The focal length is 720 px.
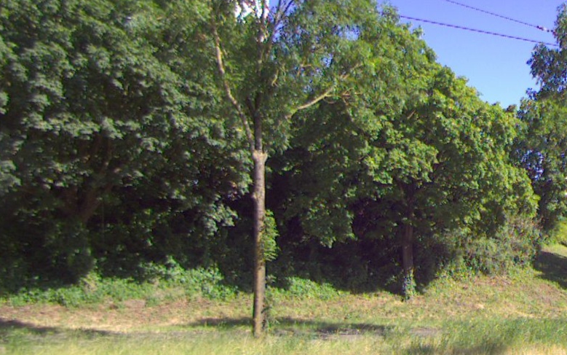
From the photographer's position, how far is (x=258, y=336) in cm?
1431

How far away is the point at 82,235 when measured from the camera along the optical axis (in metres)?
26.8

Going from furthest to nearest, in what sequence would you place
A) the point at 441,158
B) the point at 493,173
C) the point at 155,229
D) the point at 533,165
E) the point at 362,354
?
1. the point at 533,165
2. the point at 155,229
3. the point at 441,158
4. the point at 493,173
5. the point at 362,354

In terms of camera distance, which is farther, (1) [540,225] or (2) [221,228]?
(1) [540,225]

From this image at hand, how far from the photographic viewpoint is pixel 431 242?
3387cm

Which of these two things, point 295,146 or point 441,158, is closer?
point 441,158

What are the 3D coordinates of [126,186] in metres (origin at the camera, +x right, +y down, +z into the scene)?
(-6.89, 0.49, 35.40)

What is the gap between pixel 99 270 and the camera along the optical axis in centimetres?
2777

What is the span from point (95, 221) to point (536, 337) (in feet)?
69.8

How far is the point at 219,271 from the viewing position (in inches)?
1147

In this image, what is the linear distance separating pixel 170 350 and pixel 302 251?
69.2ft

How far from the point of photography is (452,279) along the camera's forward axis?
32.1 metres

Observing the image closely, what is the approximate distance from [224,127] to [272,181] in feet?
38.9

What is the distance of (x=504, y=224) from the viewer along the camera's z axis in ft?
119

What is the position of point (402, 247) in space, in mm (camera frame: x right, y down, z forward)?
(4973, 2753, 30059)

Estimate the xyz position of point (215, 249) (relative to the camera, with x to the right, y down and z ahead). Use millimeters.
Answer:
(-2666, 2848, 30580)

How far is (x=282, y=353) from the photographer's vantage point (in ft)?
38.9

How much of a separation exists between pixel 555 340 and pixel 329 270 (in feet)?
59.9

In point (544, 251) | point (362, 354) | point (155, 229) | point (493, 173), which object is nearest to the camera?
point (362, 354)

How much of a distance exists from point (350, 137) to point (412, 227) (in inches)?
231

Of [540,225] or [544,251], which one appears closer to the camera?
[544,251]

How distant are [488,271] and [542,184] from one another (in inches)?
448

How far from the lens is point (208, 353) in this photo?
12104 mm
